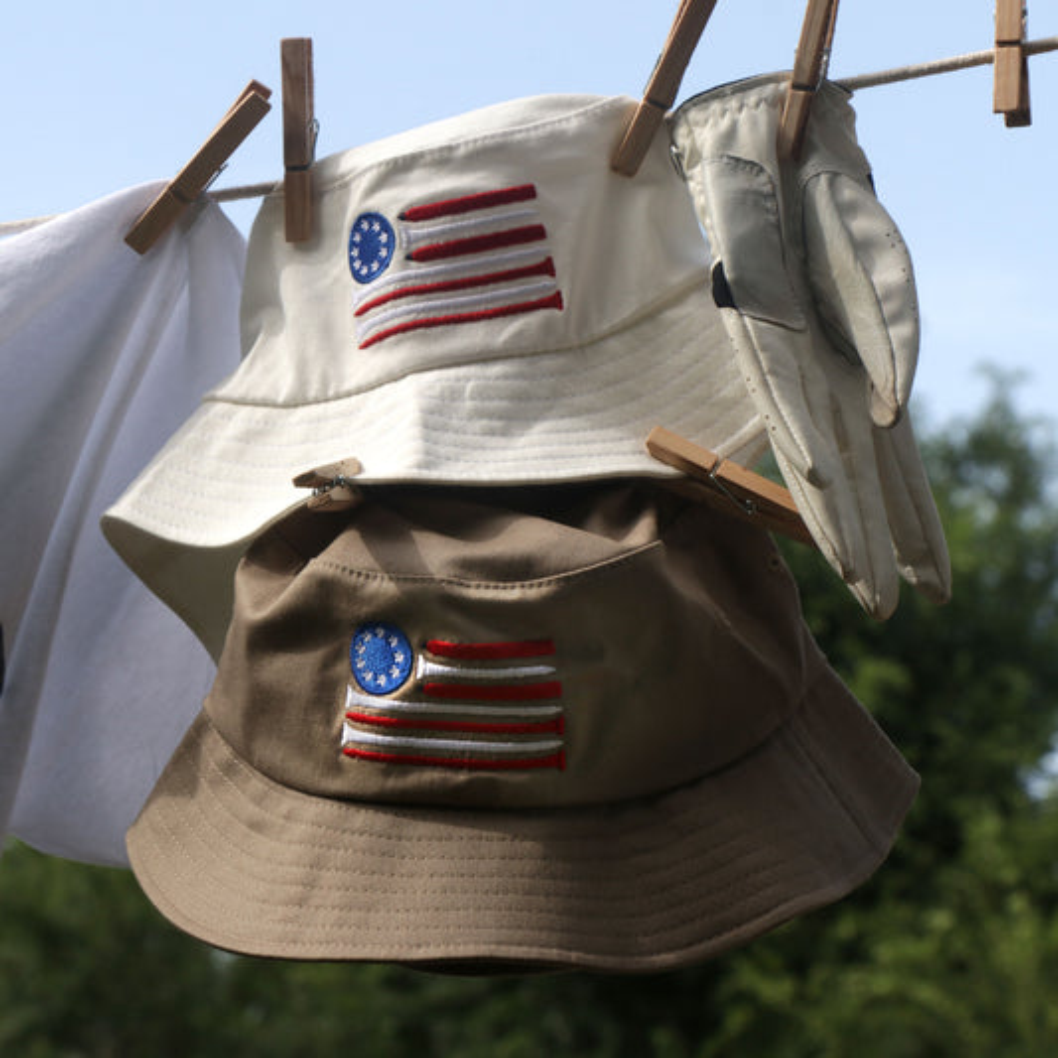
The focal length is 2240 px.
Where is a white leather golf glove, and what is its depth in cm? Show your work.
Pixel: (818, 326)
Edges: (747, 84), (894, 608)
Size in the image = sqrt((894 - 747)^2 + (608 - 84)^2) = 544 px
True size: about 19.2 cm
Distance from the camera = focal length * true size / size in the image = 2240 * 19.2 / 544 = 79.1 cm
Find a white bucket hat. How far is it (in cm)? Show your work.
Pixel: (449, 340)
Edges: (104, 519), (693, 215)
Size in the image = sqrt((693 - 104)^2 + (519 - 215)^2) = 663 px
True size: about 26.1 cm
Distance from the camera = focal length * true size / size in the image = 2240 * 26.1 / 663 = 88.2 cm
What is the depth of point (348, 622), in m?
0.82
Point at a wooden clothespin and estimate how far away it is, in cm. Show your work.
Pixel: (298, 135)
Edges: (296, 38), (298, 241)
Size in the image = sqrt((298 - 296)^2 + (241 - 38)^2) = 203 px
True size: about 8.3 cm
Distance from the camera = focal length * true size / size in the image = 2240 * 8.3 / 203 = 91.6 cm
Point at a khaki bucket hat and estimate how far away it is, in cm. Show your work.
Pixel: (515, 737)
Edges: (175, 755), (872, 725)
Size in the image = sqrt((872 - 175)^2 + (755 - 725)^2) = 698 px
True size: about 25.4 cm
Distance from the camera = focal length * true size / size in the image = 2240 * 25.4 / 698 = 81.5 cm
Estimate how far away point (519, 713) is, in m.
0.80
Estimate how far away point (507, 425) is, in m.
0.85
